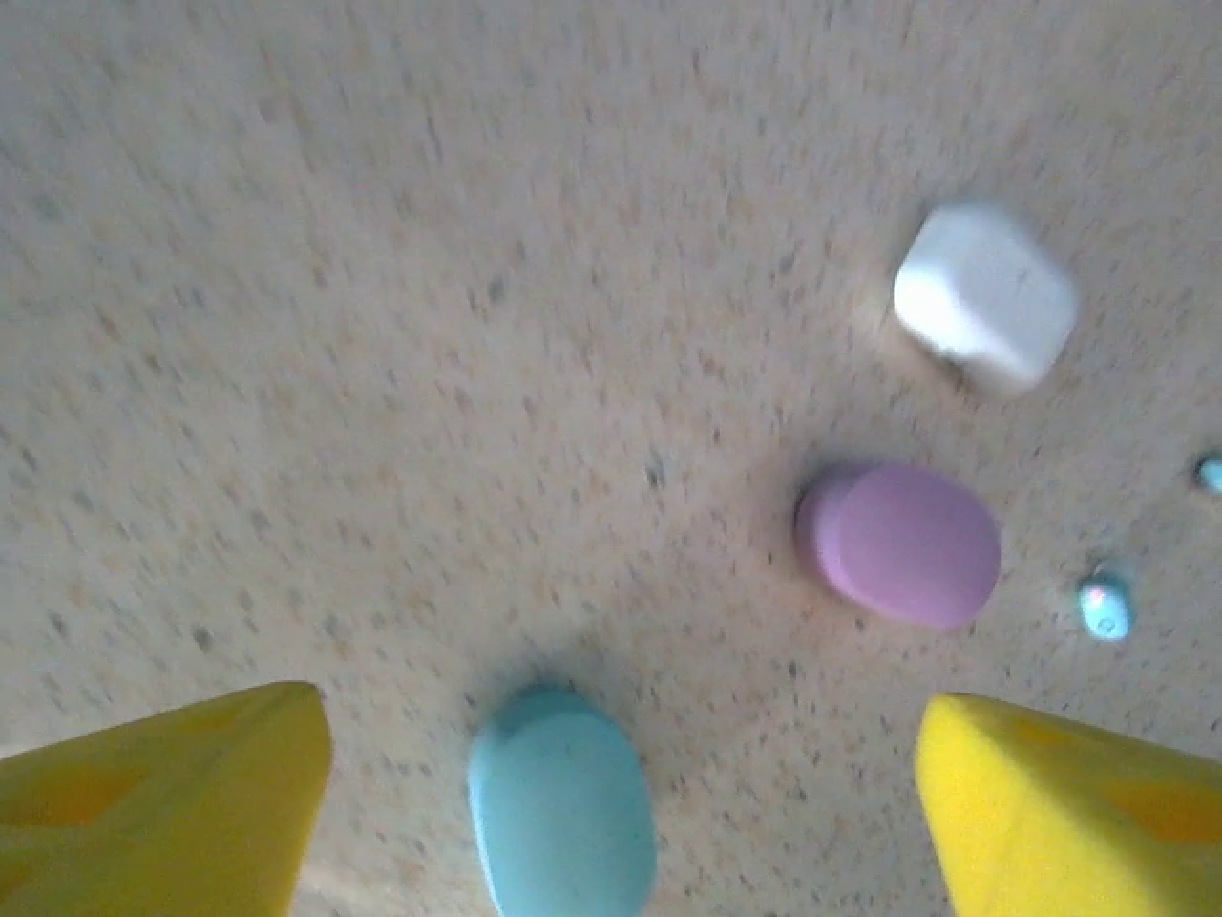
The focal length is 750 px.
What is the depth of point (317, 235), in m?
0.172
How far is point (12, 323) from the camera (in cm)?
15.2
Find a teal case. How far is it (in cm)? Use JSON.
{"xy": [560, 803], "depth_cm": 16.8}
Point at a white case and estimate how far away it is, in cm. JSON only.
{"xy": [984, 297], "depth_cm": 21.2}
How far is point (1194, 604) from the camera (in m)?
0.278
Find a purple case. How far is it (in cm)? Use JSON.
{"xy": [898, 545], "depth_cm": 19.9}
